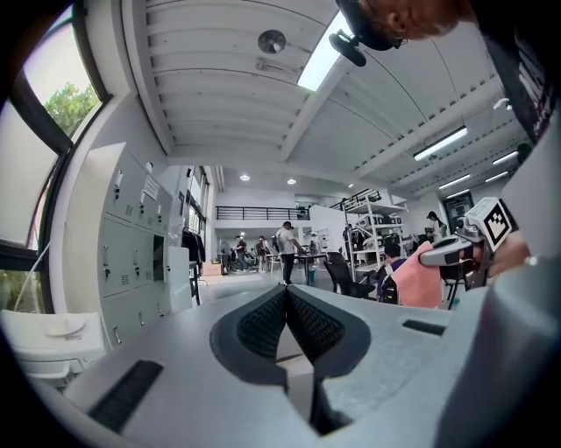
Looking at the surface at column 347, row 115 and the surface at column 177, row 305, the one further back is the surface at column 347, row 115.
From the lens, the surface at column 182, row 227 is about 2.5 m away.
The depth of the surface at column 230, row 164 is 2.0 m.
